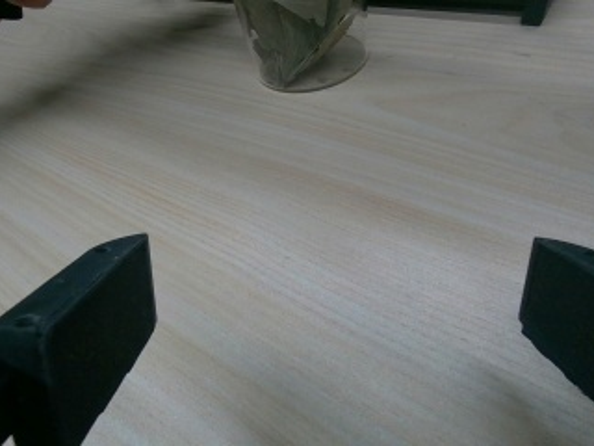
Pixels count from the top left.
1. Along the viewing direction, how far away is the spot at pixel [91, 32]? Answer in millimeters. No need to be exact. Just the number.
327
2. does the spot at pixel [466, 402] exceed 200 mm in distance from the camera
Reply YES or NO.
NO
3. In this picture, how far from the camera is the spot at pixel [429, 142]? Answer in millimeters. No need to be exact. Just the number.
168
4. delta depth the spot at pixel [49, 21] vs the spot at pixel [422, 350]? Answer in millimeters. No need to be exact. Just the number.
252
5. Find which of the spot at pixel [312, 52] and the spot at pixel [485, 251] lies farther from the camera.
spot at pixel [312, 52]
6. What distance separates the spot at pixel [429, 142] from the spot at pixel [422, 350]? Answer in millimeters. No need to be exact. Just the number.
90
